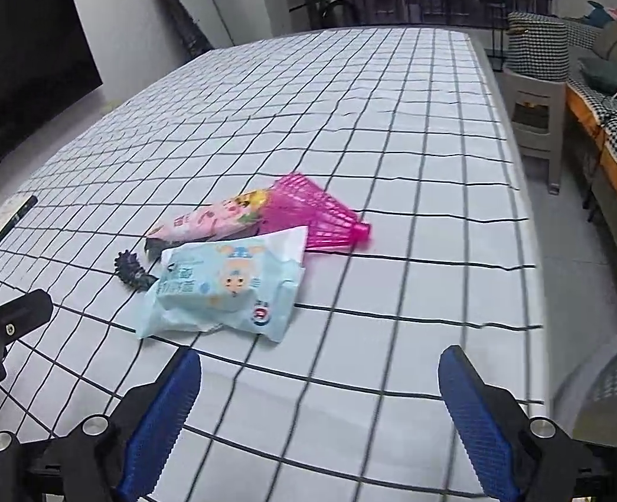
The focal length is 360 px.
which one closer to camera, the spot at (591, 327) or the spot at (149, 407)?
the spot at (149, 407)
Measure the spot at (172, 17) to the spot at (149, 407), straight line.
249.7 centimetres
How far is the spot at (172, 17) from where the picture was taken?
186.0 centimetres
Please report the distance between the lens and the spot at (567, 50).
102.3 centimetres
